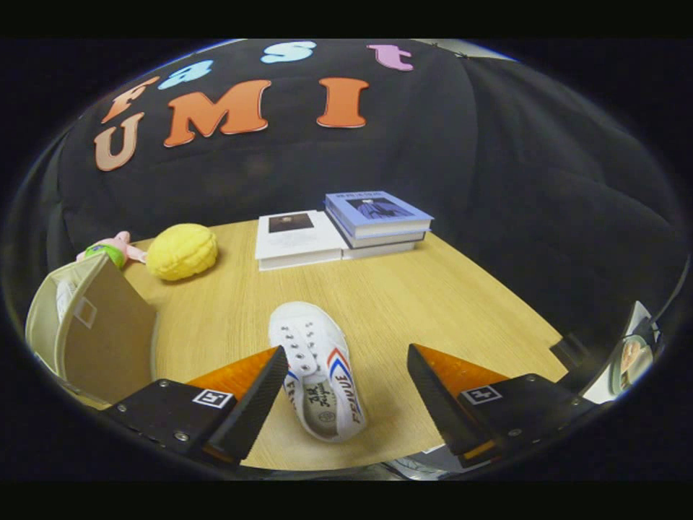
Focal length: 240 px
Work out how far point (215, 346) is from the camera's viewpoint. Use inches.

10 inches

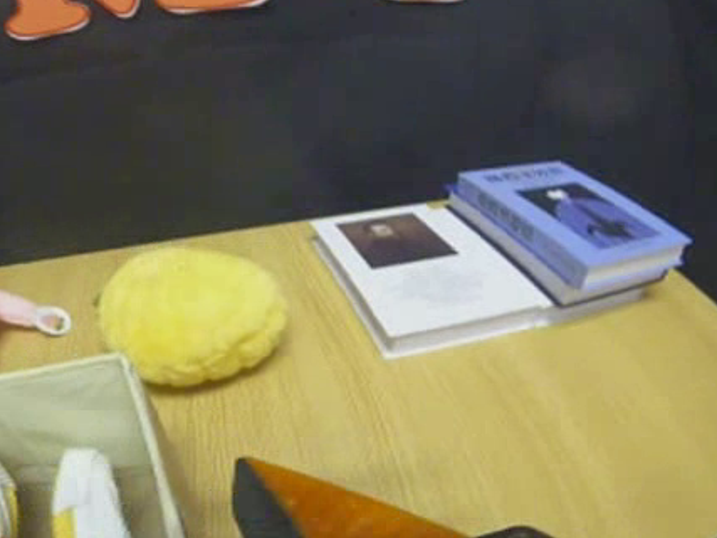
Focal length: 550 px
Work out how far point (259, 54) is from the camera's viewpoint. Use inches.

31 inches

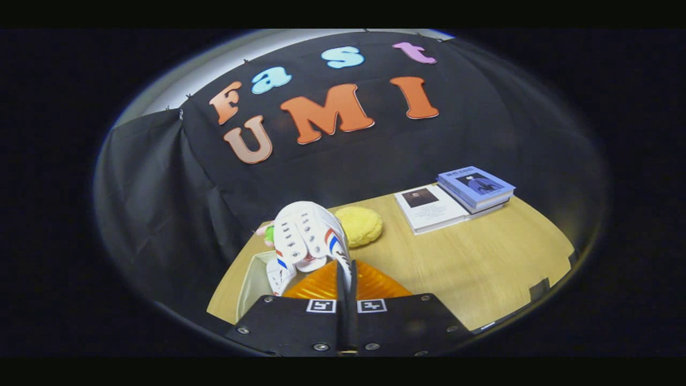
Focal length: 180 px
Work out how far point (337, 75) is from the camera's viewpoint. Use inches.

26 inches

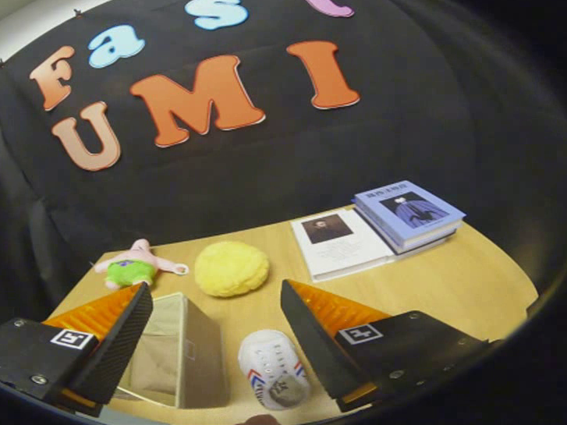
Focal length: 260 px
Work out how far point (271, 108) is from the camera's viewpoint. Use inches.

31 inches

